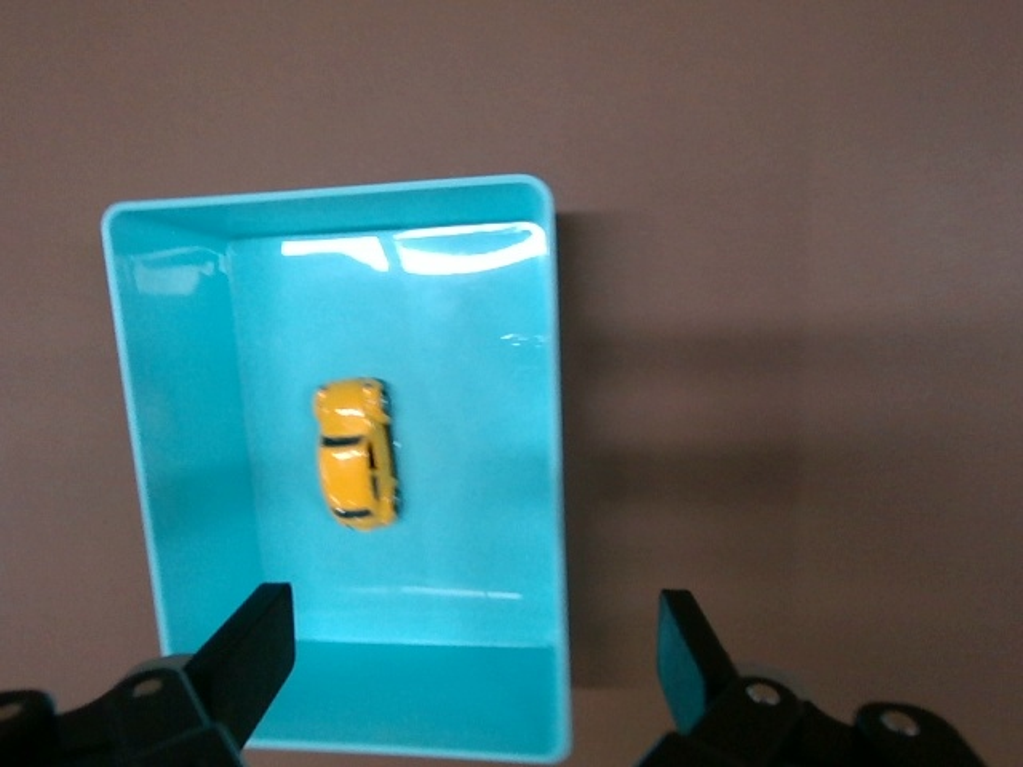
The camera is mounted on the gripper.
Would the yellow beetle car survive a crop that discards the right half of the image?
Yes
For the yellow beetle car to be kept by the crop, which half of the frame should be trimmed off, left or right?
Right
